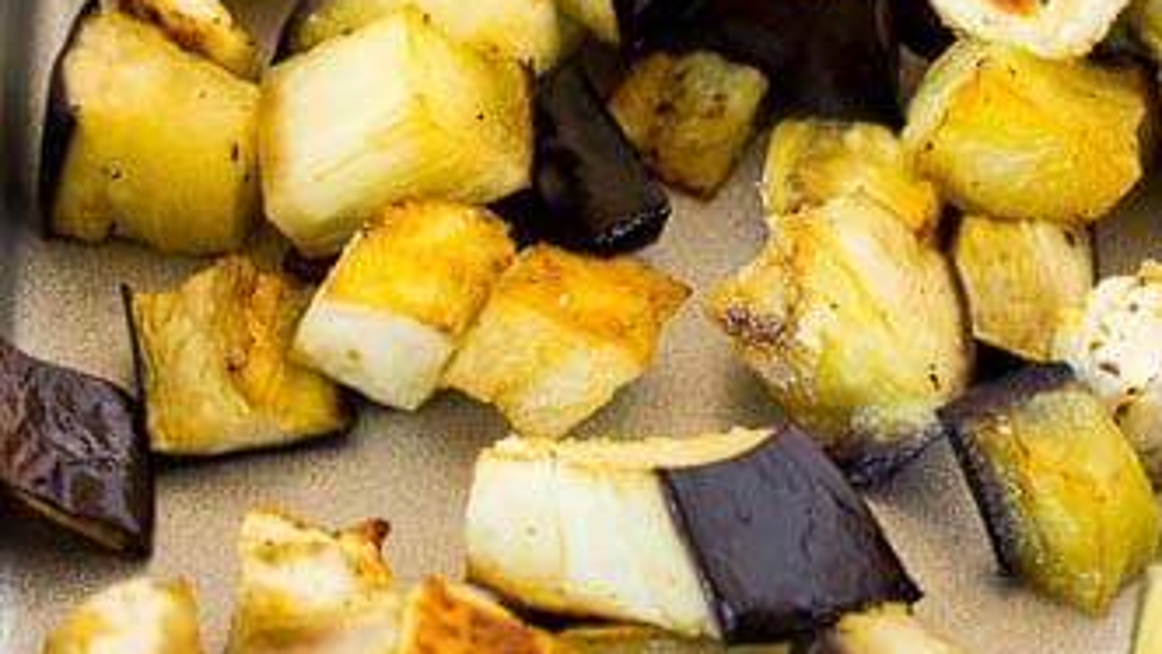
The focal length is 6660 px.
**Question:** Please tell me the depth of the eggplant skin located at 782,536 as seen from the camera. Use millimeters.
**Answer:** I'd say 516 mm.

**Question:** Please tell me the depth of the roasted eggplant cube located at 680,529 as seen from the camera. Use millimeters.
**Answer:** I'd say 512 mm.

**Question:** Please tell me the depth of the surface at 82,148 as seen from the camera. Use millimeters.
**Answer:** I'd say 545 mm.

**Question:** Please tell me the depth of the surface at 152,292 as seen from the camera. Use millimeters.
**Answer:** I'd say 547 mm.

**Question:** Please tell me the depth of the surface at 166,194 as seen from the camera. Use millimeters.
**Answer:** I'd say 546 mm.

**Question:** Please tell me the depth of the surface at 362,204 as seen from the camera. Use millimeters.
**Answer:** I'd say 542 mm.

